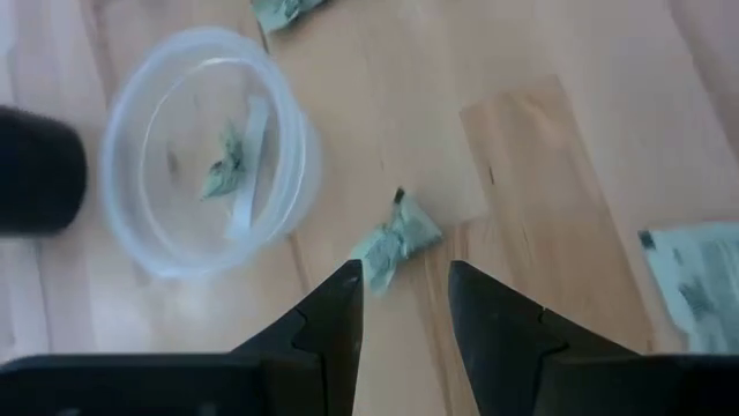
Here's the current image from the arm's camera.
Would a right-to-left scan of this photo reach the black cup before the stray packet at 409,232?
No
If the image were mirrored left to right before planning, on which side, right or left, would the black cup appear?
Right
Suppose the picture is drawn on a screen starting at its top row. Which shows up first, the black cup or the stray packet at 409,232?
The black cup
